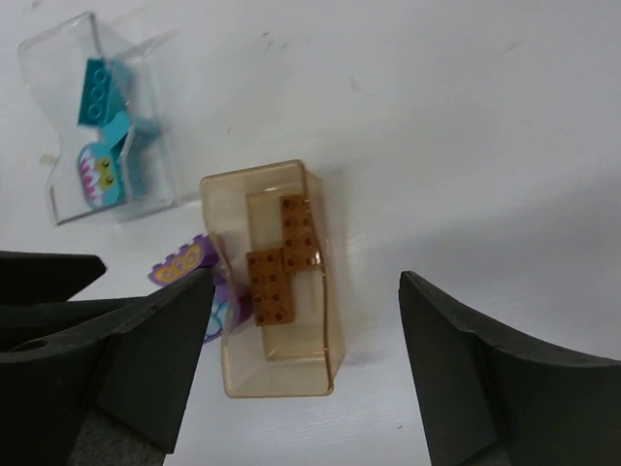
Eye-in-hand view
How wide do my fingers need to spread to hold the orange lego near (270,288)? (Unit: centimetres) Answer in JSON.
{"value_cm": 3.1}
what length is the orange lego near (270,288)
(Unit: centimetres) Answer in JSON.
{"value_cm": 6.0}
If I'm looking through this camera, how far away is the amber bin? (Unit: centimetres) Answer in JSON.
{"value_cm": 32.4}
